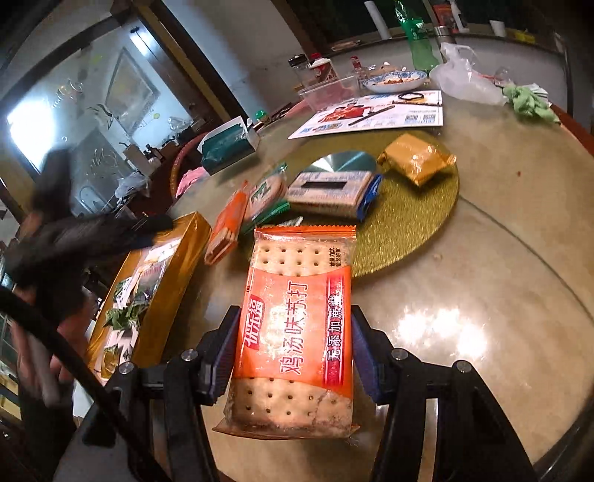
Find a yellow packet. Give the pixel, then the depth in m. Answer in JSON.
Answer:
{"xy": [418, 158], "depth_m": 0.204}

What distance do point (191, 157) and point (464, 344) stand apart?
1609 mm

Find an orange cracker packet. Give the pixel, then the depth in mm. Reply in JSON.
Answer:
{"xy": [297, 330], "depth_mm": 98}

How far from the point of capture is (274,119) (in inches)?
26.15

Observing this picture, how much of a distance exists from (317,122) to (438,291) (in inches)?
16.99

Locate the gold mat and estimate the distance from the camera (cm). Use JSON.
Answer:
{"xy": [408, 219], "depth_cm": 20.3}

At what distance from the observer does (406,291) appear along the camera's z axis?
0.588 feet

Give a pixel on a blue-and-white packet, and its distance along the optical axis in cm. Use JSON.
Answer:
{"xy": [330, 191], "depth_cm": 23.5}

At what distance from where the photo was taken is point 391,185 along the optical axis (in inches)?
9.40

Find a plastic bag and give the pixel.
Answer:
(464, 80)

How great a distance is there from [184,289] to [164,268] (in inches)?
1.87

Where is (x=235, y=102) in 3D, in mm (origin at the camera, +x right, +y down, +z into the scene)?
(-476, -1190, 1510)

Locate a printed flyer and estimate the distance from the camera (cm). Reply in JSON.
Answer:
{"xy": [375, 113], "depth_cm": 36.5}

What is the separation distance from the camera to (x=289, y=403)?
80 millimetres

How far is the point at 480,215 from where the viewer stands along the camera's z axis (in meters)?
0.176

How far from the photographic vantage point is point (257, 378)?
86 millimetres

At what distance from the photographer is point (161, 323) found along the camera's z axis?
0.232 metres

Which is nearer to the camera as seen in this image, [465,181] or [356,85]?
[465,181]

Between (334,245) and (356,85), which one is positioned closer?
(334,245)

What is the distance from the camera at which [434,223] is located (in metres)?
0.186

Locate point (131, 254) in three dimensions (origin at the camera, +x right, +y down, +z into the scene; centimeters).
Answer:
(-34.5, 0.8, 39.6)

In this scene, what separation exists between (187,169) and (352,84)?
4.033 ft

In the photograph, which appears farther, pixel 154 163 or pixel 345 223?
pixel 154 163
